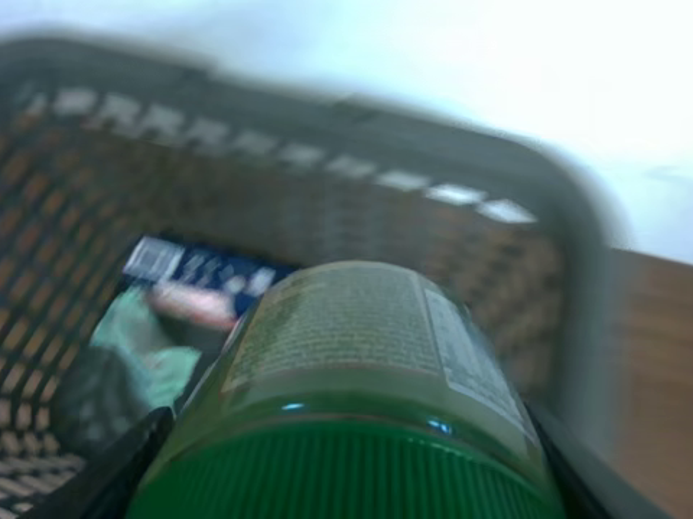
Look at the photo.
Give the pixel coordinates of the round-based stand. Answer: not in frame
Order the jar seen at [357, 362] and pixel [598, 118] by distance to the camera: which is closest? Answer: the jar seen at [357, 362]
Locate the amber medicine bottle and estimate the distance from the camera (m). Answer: amber medicine bottle not visible
